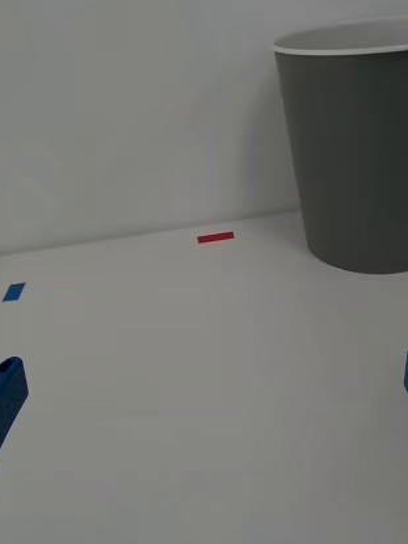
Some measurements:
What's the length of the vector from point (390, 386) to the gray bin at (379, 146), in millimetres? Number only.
205
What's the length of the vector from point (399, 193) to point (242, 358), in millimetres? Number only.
211
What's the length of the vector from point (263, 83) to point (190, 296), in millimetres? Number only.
270
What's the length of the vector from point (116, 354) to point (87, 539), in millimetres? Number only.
178
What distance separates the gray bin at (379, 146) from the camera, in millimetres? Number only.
445
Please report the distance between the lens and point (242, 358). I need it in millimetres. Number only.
452
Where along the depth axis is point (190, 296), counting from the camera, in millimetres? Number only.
545
